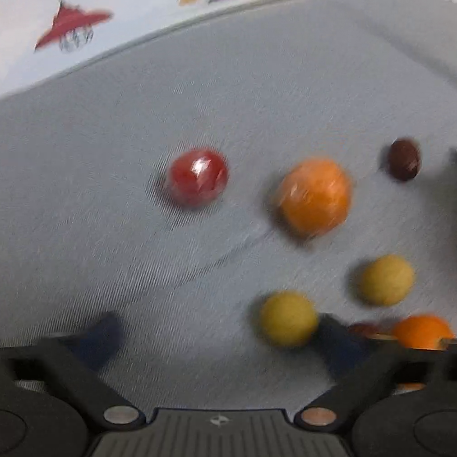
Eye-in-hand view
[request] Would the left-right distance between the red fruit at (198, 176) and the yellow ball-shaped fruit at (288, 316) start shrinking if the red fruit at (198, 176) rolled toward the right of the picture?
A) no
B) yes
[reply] B) yes
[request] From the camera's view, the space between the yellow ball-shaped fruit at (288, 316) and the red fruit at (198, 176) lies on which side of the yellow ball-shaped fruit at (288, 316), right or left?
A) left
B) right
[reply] A) left
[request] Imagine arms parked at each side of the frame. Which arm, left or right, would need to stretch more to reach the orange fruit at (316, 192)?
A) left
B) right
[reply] A) left
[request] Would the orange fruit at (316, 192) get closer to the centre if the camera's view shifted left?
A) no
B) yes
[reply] A) no
